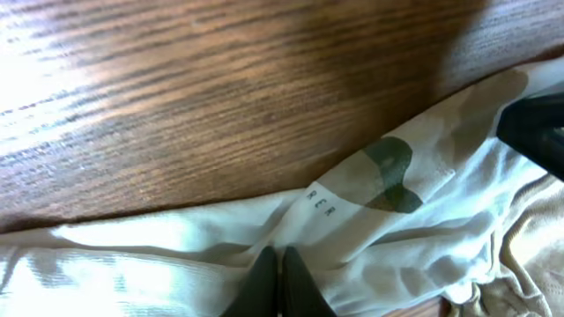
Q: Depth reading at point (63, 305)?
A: I'd estimate 89 mm.
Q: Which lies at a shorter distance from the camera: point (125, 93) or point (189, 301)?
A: The closer one is point (125, 93).
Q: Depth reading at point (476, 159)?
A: Roughly 114 mm from the viewpoint.
